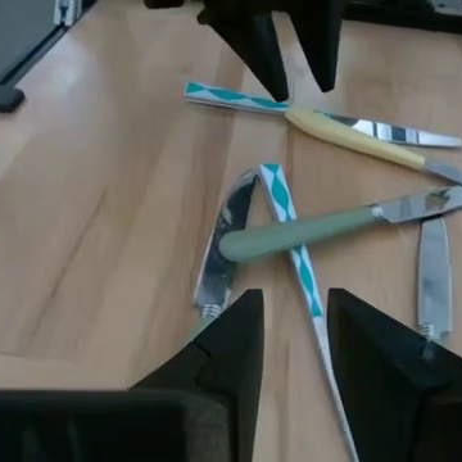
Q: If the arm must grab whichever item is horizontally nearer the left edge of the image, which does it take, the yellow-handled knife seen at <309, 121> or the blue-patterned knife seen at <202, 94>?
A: the blue-patterned knife
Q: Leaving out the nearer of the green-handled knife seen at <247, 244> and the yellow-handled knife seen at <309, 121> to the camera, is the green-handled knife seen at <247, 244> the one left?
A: no
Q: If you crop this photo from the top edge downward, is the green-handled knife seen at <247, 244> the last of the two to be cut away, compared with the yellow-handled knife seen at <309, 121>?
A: yes
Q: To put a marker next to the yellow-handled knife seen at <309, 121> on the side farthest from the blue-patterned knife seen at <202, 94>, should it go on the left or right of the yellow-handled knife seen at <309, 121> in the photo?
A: right
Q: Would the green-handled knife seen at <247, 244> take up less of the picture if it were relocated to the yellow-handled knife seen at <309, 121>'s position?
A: yes
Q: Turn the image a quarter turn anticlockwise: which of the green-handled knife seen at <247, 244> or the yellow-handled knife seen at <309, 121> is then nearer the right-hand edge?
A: the green-handled knife
